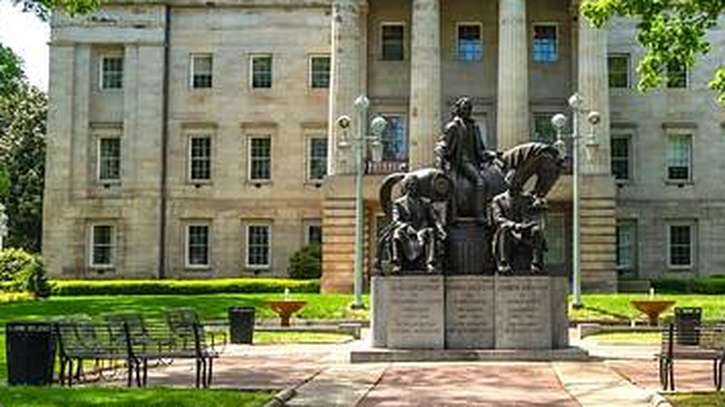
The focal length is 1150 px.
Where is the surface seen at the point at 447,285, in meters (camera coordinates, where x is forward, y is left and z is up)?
(20.35, -1.50, -1.45)

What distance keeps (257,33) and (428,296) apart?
128ft

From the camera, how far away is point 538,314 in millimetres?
20216

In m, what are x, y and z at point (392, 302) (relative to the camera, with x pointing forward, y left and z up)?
(20.48, -0.53, -1.74)

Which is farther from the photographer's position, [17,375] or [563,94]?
[563,94]

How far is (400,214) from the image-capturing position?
20922mm

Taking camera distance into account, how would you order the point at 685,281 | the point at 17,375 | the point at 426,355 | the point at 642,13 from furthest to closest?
the point at 685,281 → the point at 642,13 → the point at 426,355 → the point at 17,375

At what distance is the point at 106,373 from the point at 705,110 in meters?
43.2

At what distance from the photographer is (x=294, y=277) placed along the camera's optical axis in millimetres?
53416

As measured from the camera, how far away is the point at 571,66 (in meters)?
53.4

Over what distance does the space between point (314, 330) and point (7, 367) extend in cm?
1172

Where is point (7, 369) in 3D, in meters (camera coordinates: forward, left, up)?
(17.13, 5.07, -2.37)

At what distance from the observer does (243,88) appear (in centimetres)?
5769

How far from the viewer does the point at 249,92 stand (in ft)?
189

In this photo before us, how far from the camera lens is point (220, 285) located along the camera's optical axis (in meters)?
50.8

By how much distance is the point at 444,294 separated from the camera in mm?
20378

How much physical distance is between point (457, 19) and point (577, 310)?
23.6 m

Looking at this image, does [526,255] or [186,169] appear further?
[186,169]

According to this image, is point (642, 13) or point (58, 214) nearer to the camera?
point (642, 13)

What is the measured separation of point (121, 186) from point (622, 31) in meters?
25.8

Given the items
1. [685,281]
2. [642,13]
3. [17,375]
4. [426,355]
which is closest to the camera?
[17,375]

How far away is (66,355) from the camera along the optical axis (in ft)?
53.5

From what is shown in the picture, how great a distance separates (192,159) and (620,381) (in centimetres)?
4351
